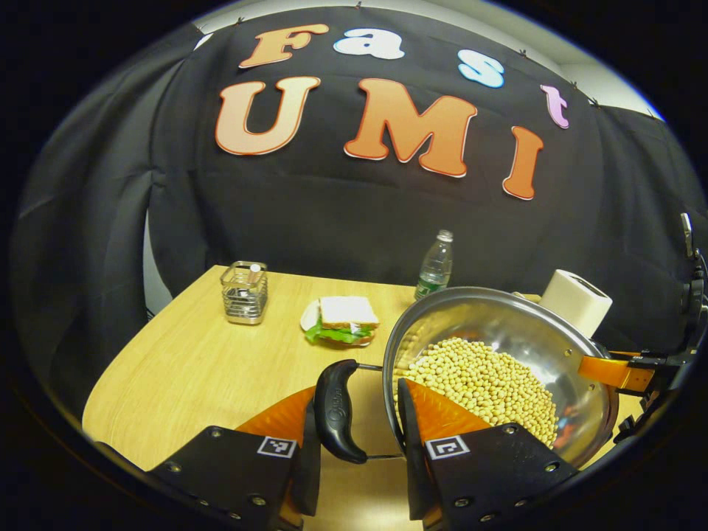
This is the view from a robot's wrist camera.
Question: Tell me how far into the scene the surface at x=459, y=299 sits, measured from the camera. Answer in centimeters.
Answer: 24.4 cm.

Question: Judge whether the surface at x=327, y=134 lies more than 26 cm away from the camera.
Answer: Yes.

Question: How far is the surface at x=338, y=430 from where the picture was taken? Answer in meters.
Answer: 0.084 m.

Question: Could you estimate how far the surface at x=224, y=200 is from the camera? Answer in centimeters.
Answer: 64.1 cm.

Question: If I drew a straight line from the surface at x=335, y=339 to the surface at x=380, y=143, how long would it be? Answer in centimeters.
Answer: 56.1 cm.

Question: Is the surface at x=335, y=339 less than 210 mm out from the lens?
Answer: No.

